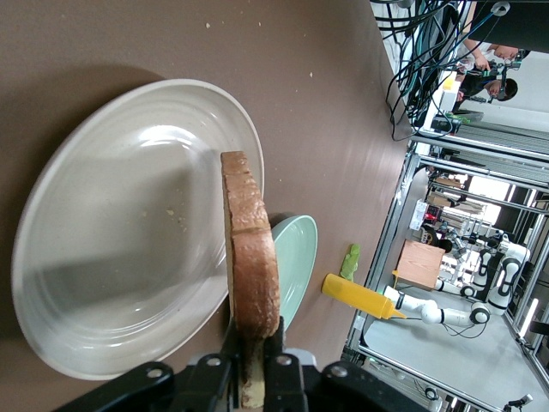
Operator: which is deeper the slice near (250, 266) or point (42, 341)
Robot: Point (42, 341), it's more distant.
Operator: Of point (271, 63) and the plate near (111, 257), is the latter farther from the camera?
Robot: no
Operator: Say how far the slice near (250, 266) is from the plate near (111, 257). Give it in inches.
Robot: Roughly 4.9 inches.
